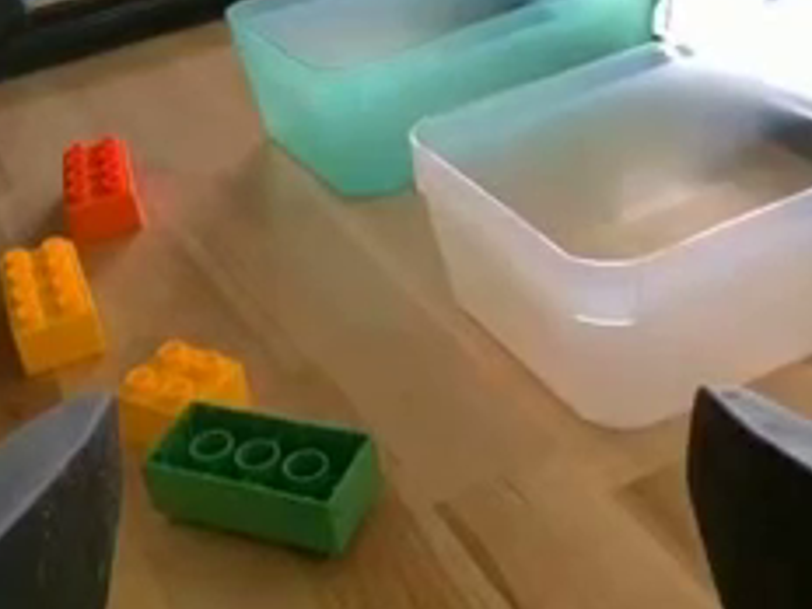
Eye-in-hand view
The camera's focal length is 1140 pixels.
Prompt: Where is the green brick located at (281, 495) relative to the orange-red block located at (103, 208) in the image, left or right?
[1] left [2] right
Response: 2

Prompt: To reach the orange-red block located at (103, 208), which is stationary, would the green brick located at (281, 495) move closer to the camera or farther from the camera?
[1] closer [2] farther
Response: 2

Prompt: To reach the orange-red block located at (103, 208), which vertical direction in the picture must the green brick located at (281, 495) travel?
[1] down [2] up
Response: 2

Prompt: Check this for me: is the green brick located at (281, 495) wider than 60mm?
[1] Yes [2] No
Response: 2

